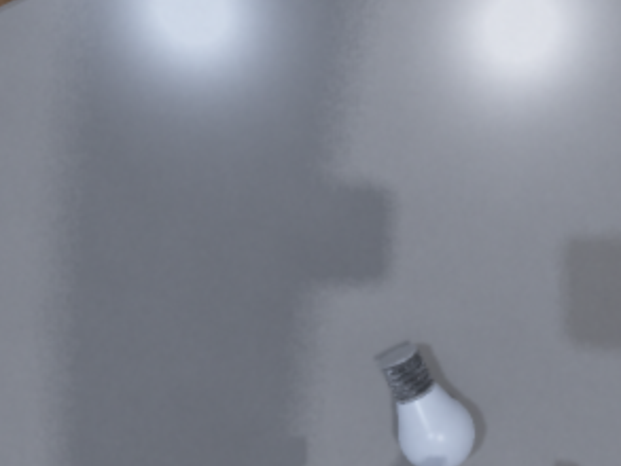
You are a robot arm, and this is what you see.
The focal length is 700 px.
Q: What's the range from the camera to the bulb at (427,414)? Tell me briefly.
A: Around 18.0 cm.
Q: Looking at this photo, what's the depth of the surface at (225,128)? Tell me briefly.
A: Looks like 19.4 cm.
Q: Find the distance between the bulb at (427,414) and the surface at (535,414). Tell me briefly.
A: Estimated: 3.8 cm.
Q: So how far away from us is the surface at (490,392) in this picture? Tell me briefly.
A: 19.5 cm or so.
